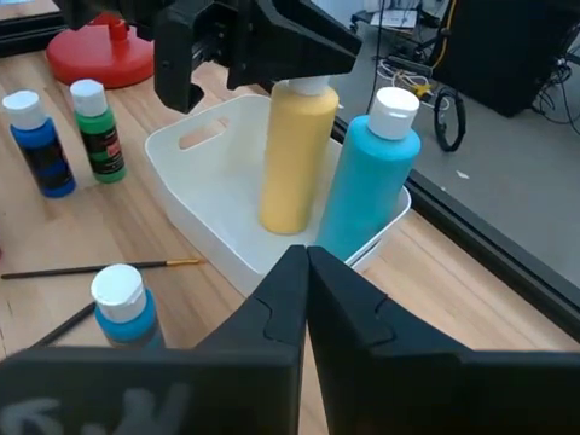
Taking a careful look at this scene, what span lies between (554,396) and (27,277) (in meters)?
0.367

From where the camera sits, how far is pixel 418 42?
2494 mm

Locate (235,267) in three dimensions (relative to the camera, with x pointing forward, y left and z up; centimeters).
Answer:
(29.9, 4.2, -3.8)

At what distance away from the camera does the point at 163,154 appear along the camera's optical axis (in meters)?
0.343

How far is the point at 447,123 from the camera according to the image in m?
1.994

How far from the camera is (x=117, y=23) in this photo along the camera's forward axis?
519 mm

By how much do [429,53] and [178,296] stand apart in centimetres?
256.5

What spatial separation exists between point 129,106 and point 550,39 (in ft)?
7.140

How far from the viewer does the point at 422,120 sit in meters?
2.090

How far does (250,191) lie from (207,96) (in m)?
0.190

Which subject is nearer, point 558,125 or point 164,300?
point 164,300

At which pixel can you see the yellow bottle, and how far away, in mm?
(295, 157), 302 mm

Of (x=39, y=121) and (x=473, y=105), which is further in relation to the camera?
(x=473, y=105)

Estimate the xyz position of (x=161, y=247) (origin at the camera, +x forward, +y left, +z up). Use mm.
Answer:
(350, 117, -27)

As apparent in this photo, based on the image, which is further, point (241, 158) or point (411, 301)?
point (241, 158)

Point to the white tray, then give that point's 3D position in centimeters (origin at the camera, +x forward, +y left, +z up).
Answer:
(207, 181), at (41.0, 8.7, 3.7)

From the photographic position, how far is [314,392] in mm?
283

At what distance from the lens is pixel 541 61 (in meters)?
2.008

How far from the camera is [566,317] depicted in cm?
34.1

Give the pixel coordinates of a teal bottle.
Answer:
(370,181)
